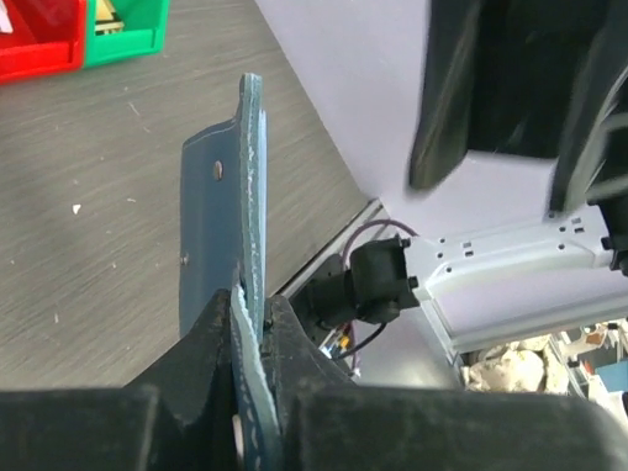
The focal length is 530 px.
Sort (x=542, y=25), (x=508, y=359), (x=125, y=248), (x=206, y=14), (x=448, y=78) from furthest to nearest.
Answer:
(x=508, y=359), (x=206, y=14), (x=125, y=248), (x=542, y=25), (x=448, y=78)

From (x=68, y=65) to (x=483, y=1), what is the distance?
1.322ft

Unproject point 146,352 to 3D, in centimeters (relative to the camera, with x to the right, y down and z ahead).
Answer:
(-15.5, 10.8, 47.7)

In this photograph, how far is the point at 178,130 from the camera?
2.015ft

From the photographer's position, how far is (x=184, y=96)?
0.643 meters

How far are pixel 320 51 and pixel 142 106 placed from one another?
38.8 cm

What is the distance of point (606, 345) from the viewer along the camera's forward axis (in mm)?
1377

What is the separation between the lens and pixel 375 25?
0.825 metres

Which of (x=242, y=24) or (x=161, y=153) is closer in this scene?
(x=161, y=153)

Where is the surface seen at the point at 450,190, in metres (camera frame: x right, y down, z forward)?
(0.215, -0.072, 0.885)

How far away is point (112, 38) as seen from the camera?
1.691ft

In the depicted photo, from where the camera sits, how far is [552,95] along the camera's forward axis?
0.224m

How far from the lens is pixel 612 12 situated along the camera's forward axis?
184mm

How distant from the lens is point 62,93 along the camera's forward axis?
0.499 m

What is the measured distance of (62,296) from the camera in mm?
429

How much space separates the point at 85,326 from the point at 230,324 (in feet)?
1.225

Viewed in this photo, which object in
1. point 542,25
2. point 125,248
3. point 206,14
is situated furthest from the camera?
point 206,14

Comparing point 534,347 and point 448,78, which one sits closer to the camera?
point 448,78

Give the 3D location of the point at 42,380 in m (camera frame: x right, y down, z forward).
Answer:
(-0.211, 0.113, 0.392)

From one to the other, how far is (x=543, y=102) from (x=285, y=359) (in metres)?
0.181

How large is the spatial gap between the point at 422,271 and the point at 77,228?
0.357 m

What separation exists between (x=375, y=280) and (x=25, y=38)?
0.436 meters

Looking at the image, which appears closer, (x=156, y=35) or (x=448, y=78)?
(x=448, y=78)
